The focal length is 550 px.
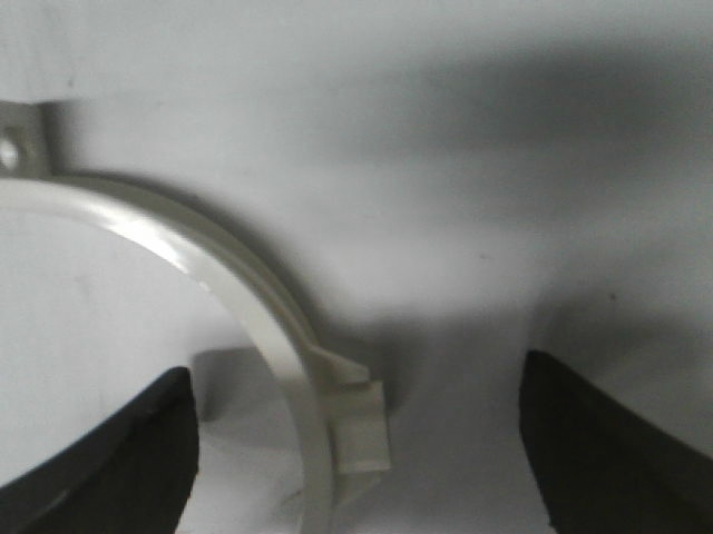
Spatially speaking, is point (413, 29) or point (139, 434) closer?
point (139, 434)

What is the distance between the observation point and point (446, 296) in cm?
12.6

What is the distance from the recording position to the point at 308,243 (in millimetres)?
125

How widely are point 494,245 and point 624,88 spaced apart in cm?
4.3

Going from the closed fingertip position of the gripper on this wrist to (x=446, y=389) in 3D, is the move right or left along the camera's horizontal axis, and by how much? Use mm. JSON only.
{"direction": "right", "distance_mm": 19}

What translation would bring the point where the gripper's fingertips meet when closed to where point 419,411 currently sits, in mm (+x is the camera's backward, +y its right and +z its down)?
(-14, 13, 5)

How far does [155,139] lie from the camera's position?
0.12m

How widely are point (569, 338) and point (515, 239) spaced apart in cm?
2.7

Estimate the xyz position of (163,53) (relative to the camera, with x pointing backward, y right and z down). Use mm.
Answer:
(-119, -41, -43)

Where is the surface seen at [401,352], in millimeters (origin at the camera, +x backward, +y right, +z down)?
(-128, 11, 23)

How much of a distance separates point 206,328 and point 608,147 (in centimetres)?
9.9

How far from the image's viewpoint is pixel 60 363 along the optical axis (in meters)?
0.13

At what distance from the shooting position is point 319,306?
127mm

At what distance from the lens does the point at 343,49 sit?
119 mm

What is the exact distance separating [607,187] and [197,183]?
3.58 inches

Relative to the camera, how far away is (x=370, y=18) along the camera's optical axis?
11.8 centimetres

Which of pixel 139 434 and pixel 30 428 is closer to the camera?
pixel 139 434

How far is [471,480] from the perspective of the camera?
5.24 inches

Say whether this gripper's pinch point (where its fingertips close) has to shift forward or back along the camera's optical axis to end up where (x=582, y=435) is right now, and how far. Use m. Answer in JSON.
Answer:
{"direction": "back", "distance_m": 0.028}

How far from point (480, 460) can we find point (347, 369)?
4.3 cm

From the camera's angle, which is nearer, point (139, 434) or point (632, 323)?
point (139, 434)

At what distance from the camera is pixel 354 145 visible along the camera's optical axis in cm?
12.2

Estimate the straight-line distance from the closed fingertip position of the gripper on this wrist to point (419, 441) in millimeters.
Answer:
24

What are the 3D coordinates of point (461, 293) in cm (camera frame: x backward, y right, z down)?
(-12.6, 2.5, 0.9)
